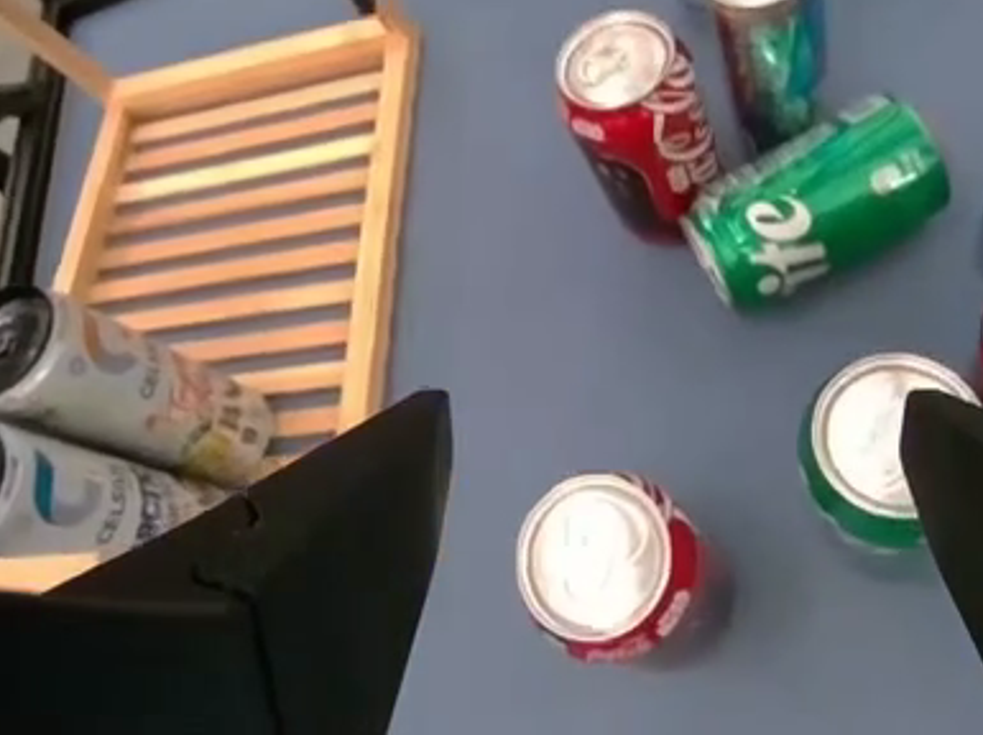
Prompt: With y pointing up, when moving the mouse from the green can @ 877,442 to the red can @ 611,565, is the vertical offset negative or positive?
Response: negative

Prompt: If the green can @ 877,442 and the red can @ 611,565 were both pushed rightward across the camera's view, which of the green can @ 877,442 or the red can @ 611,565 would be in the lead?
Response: the green can

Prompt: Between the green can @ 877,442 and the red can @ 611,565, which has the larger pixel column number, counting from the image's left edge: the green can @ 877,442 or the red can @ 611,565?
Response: the green can

